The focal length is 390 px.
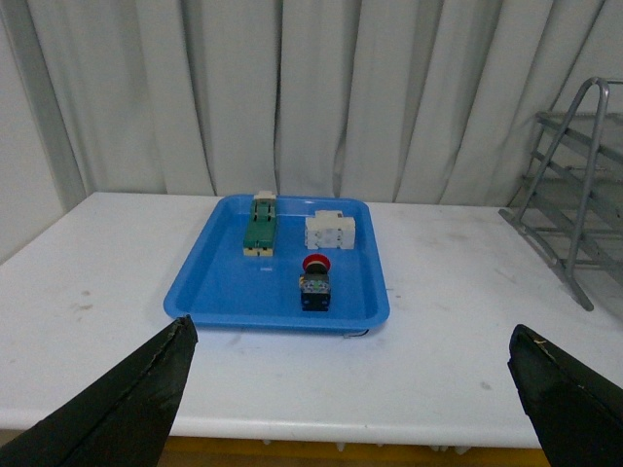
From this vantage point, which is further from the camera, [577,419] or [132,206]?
[132,206]

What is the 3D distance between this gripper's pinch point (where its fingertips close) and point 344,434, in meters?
0.308

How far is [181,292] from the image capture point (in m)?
0.470

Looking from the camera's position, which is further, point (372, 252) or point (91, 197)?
point (91, 197)

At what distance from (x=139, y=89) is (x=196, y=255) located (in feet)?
1.052

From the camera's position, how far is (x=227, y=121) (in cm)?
66.8

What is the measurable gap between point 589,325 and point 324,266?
352mm

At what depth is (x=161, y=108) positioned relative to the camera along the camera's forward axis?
660 mm

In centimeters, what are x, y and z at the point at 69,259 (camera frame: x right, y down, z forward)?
(-36.0, 3.0, 57.4)

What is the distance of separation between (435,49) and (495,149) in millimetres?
211

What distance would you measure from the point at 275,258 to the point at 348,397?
0.260 m

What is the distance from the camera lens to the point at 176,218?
695 millimetres

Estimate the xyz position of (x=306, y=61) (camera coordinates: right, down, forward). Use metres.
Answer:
(-0.008, -0.281, 0.614)

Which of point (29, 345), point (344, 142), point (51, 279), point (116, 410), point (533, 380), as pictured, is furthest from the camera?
point (344, 142)

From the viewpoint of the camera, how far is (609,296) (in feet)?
1.810

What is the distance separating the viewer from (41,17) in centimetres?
58.4

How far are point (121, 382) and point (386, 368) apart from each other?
0.387 metres

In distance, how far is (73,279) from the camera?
1.752 ft

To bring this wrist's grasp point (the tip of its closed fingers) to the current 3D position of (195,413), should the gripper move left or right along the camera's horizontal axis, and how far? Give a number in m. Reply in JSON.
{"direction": "left", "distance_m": 0.119}

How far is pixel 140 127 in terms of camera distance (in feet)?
2.241

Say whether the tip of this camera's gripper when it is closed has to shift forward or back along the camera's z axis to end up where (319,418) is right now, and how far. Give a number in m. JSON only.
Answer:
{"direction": "forward", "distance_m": 0.266}

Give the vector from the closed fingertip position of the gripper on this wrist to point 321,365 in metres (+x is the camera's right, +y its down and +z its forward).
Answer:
(0.003, 0.116, 0.321)

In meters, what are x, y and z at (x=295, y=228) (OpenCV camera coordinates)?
(-0.027, -0.019, 0.679)

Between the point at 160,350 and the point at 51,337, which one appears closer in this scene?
the point at 160,350

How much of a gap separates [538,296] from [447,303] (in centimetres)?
14.0

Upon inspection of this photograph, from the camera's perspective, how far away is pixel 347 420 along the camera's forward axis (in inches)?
14.45

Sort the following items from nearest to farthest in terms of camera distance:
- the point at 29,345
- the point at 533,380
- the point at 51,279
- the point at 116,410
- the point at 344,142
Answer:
the point at 116,410, the point at 533,380, the point at 29,345, the point at 51,279, the point at 344,142
